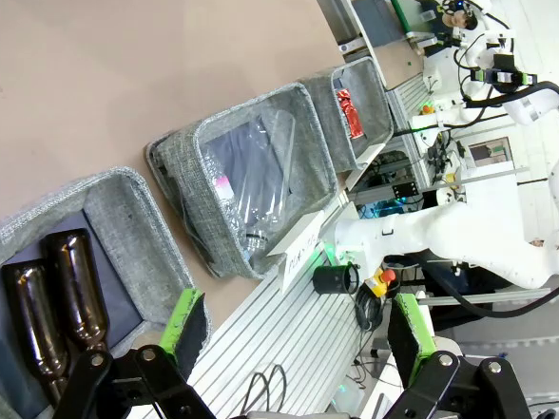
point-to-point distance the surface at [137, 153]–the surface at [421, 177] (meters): 1.751
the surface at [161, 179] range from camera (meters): 0.445
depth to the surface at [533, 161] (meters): 2.507
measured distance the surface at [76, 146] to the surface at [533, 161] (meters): 3.351
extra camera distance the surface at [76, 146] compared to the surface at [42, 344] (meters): 0.095
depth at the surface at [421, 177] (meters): 1.862
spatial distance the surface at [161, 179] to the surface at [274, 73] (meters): 0.371
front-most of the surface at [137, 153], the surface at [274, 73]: surface at [137, 153]
